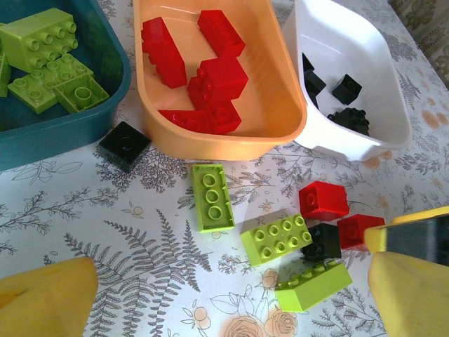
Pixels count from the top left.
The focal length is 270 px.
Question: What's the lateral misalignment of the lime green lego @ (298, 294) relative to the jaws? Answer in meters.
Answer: Probably 0.057 m to the right.

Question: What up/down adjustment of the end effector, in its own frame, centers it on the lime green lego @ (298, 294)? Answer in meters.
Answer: Shift 0.120 m down.

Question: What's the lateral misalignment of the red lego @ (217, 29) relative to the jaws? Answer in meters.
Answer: Probably 0.014 m to the left.

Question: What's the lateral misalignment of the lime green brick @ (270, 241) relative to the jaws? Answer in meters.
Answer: Probably 0.037 m to the right.

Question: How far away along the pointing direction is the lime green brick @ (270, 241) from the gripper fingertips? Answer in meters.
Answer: 0.126 m along the approach axis.

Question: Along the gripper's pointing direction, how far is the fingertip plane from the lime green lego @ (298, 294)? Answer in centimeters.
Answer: About 8.8 cm.

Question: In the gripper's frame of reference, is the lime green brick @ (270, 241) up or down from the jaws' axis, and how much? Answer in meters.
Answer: You'd move 0.097 m down.

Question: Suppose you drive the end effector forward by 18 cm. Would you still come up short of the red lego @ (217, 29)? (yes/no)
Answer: yes

